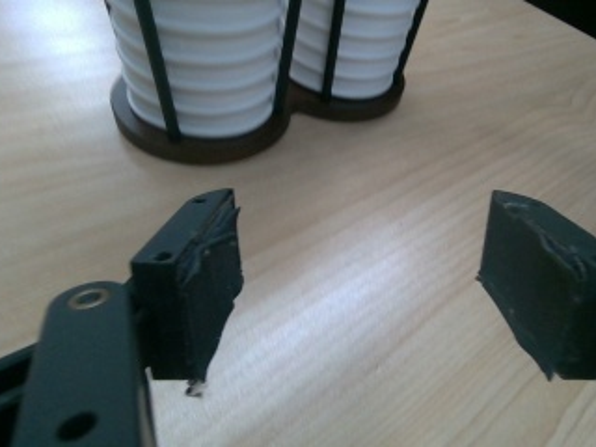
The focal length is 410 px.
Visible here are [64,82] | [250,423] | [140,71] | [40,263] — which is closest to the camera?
[250,423]

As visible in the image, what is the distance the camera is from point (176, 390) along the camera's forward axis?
158 millimetres

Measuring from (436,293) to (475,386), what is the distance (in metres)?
0.047

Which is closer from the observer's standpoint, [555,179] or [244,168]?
[244,168]

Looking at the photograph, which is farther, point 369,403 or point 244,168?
point 244,168

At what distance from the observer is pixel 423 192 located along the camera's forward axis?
24.3cm

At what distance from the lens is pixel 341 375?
0.550 feet

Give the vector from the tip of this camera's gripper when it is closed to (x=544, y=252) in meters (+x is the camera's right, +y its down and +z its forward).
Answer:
(0.028, 0.004, -0.034)

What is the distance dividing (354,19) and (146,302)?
215 mm

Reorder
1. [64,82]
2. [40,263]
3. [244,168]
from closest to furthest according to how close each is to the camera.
[40,263] → [244,168] → [64,82]

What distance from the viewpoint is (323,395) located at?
0.532ft

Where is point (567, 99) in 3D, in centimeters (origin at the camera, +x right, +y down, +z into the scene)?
(24.7, -11.4, 34.7)

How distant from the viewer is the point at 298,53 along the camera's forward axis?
263 mm

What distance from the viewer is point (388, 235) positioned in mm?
219

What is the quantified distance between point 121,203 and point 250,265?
0.241 feet

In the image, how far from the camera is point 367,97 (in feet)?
0.907

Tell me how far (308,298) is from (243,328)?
3.2cm

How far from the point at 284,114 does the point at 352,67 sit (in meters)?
0.053

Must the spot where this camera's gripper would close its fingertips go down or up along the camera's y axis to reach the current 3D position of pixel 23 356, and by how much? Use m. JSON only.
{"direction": "down", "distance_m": 0.018}

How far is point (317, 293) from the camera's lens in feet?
0.627

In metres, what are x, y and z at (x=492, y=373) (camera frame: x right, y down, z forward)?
(0.088, 0.068, 0.174)

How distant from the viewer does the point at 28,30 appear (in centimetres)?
30.2

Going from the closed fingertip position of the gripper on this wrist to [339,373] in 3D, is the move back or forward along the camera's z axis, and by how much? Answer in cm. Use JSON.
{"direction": "forward", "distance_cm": 5.8}

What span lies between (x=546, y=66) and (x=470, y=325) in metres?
0.330

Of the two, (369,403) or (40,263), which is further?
(40,263)

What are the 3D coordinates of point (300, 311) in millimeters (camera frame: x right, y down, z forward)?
(2, 40, 184)

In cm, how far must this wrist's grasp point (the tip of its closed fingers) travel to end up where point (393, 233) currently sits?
11.4
